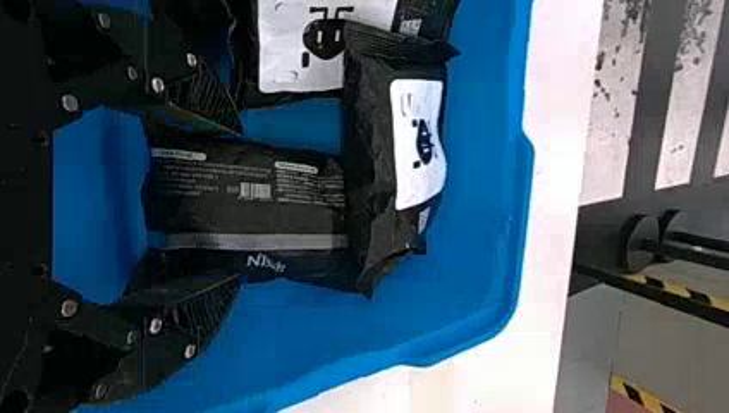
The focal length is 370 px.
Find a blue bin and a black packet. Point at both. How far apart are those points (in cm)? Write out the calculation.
Blue bin: at (306, 338), depth ≈ 19.9 cm
Black packet: at (396, 80), depth ≈ 18.1 cm
Difference in the image plane ≈ 14.0 cm
Depth difference = 19.9 − 18.1 = 1.8 cm
Total distance = √(difference in the image plane² + depth difference²) = √(14.0² + 1.8²) = 14.1 cm
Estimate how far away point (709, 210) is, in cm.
243.0
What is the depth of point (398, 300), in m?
0.237
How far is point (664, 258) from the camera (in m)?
2.149
